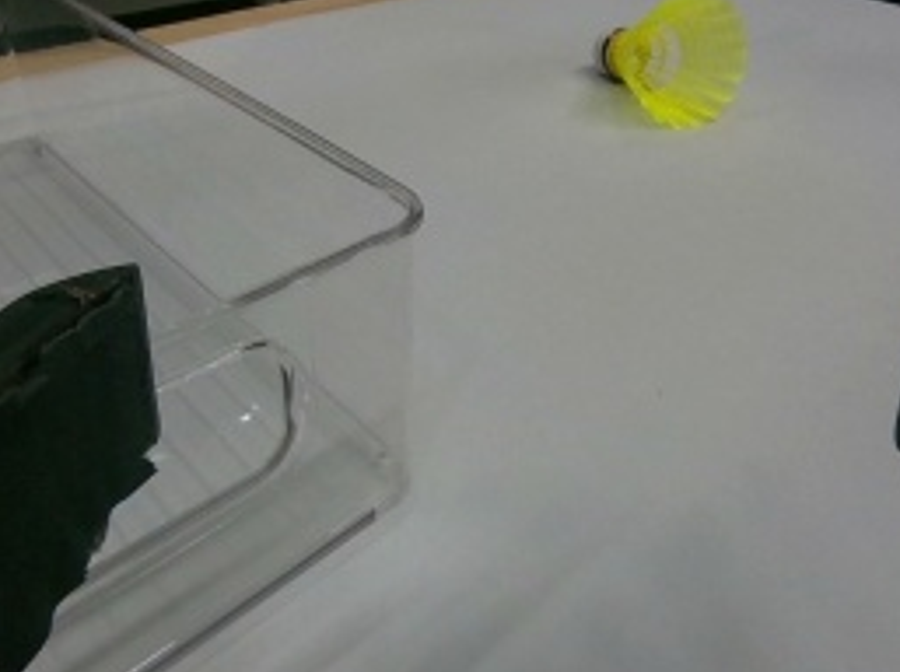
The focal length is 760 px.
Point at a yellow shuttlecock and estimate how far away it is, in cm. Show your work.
Pixel: (681, 54)
Edge pixels: (651, 11), (715, 116)
Span in the image = sqrt((715 - 651)^2 + (116 - 11)^2) = 123 px
Physical span: about 6.0 cm
Depth = focal length * physical span / span in the image = 760 * 6.0 / 123 = 37.1 cm
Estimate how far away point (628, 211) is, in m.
0.300
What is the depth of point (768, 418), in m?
0.212
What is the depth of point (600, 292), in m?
0.255
